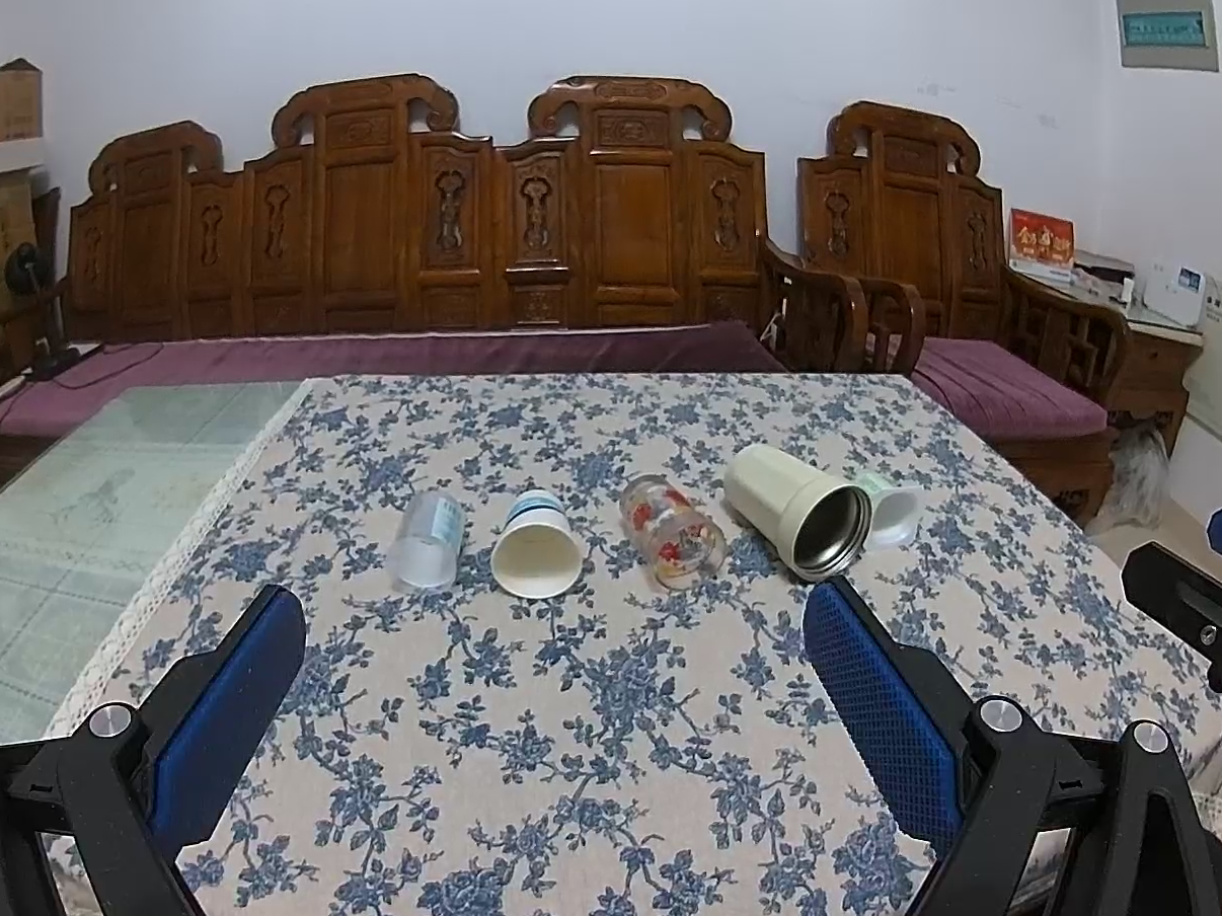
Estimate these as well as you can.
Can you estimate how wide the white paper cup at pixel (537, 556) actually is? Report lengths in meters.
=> roughly 0.070 meters
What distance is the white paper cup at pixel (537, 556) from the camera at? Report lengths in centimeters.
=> roughly 48.1 centimeters
